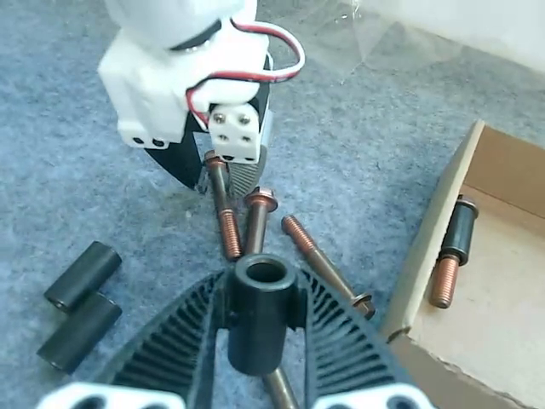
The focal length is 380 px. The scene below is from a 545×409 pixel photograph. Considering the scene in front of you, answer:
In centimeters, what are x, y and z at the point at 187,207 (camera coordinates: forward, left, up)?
(23.7, 5.9, -0.2)

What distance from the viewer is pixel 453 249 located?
217 millimetres

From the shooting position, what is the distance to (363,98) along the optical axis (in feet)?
1.070

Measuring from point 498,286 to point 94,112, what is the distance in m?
0.291

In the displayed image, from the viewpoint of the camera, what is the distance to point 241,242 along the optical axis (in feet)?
0.735

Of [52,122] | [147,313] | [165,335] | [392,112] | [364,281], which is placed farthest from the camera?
[392,112]

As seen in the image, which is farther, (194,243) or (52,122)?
(52,122)

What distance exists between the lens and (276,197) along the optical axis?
25.0cm

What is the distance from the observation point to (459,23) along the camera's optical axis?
392 millimetres

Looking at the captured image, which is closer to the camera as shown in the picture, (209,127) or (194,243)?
(209,127)

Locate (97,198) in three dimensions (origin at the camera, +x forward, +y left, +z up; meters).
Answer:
(0.233, 0.112, 0.004)

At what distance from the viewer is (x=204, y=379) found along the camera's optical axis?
8.5 centimetres

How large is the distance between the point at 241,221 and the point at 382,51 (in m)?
0.243

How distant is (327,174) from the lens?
268 millimetres

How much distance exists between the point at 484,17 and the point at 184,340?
1.379 ft

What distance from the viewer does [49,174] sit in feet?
0.790

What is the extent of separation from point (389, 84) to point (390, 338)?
249 mm

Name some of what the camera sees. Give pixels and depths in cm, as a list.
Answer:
- upright black sleeve [257, 316]: 11.3 cm
